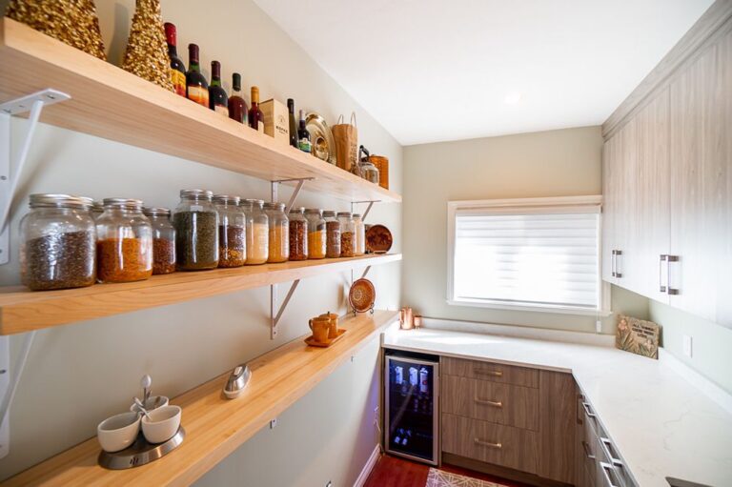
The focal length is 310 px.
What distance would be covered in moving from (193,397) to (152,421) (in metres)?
0.22

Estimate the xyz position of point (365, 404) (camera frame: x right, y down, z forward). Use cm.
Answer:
(0, 121, 233)

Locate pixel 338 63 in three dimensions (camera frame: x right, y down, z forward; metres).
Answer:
(-0.15, -1.02, 1.76)

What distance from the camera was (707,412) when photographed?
1598mm

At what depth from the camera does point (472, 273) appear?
9.87 feet

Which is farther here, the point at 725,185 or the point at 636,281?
the point at 636,281

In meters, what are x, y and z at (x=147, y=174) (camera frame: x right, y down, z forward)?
(-0.64, -0.20, 0.91)

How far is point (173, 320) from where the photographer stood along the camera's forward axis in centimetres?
98

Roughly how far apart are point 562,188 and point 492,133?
78cm

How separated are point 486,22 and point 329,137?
925mm

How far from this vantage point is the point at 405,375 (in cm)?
255

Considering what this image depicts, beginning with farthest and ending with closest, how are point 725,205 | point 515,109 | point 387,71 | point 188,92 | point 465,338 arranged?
1. point 465,338
2. point 515,109
3. point 387,71
4. point 725,205
5. point 188,92

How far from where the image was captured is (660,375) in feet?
6.70

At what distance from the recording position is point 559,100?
7.23 feet

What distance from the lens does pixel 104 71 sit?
55 centimetres

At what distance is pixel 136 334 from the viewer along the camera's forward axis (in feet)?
2.88

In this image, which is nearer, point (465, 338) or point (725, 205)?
point (725, 205)

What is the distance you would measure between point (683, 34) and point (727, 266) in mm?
1154

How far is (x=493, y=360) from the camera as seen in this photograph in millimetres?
2283

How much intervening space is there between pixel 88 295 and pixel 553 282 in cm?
309

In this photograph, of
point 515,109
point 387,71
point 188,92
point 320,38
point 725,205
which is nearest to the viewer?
point 188,92

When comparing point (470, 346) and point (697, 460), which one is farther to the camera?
point (470, 346)

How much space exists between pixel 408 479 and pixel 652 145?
2.69 meters
